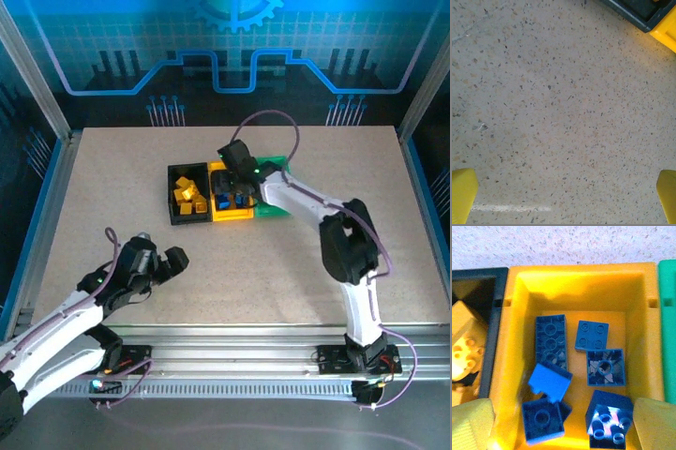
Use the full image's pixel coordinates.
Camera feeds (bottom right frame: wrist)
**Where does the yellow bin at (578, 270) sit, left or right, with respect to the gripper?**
The answer is right.

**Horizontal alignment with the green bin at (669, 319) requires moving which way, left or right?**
Right.

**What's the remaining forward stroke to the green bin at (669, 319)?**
Roughly 5.2cm.

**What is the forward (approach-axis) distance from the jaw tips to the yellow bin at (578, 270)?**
8.8cm forward.

